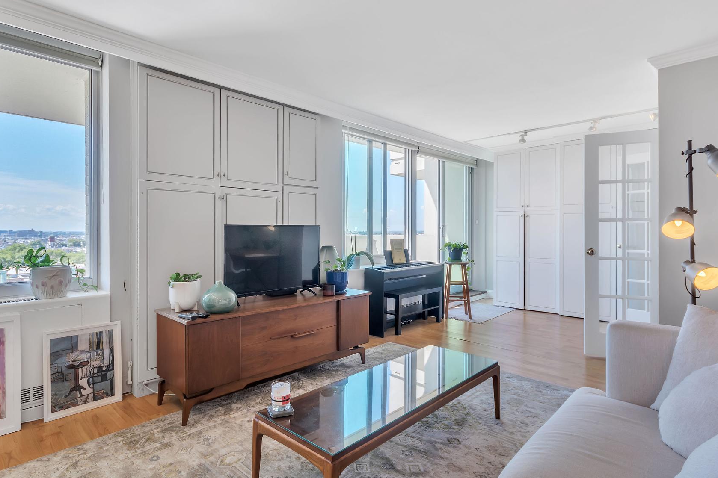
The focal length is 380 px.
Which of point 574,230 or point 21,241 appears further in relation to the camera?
point 574,230

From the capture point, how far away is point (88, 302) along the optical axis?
252 cm

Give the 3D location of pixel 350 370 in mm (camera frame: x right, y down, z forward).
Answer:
(-83, 1157, 3306)

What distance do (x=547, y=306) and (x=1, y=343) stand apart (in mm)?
6187

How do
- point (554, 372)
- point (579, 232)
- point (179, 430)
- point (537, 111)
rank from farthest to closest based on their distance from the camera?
point (579, 232), point (537, 111), point (554, 372), point (179, 430)

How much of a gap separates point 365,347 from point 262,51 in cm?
287

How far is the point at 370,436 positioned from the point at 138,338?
2.07 metres

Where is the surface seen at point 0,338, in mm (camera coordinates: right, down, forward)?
(-2151, 600, 2160)

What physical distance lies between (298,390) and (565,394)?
77.1 inches

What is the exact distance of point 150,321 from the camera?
9.08ft

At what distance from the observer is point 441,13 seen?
2418 mm

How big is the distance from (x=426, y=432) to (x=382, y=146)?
12.4 feet

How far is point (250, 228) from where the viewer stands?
304 centimetres

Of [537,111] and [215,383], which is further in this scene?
[537,111]

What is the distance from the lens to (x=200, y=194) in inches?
120

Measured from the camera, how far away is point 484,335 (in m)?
4.48

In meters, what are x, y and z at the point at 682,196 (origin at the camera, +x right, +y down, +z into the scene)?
(2.47, -0.32, 3.09)

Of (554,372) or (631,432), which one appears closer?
(631,432)

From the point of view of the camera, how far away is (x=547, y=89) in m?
3.81

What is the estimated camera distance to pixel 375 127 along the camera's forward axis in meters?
4.61

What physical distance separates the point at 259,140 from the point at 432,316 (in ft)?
11.2

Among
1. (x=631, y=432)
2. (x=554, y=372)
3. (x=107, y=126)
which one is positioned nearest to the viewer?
(x=631, y=432)

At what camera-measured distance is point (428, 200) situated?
6156 mm
